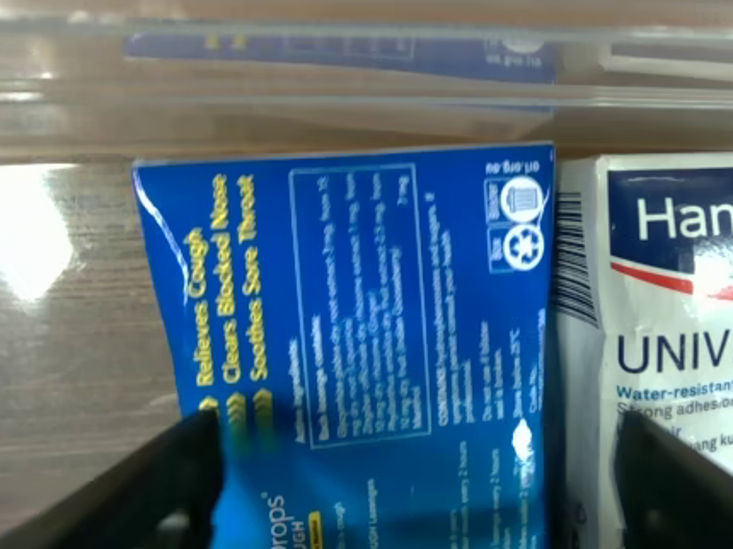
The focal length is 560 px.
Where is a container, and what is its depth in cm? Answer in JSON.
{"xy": [24, 103], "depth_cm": 13.2}
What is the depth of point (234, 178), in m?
0.097
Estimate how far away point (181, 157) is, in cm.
13.8
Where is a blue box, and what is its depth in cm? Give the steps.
Pixel: (355, 333)
Edges: (173, 353), (543, 345)
Span in pixels = √((543 − 173)² + (353 − 345)²) = 370 px
Actual span ≈ 7.1 cm
Distance = focal length × actual span ÷ span in pixels = 560 × 7.1 ÷ 370 = 10.7 cm
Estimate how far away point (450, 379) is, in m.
0.109
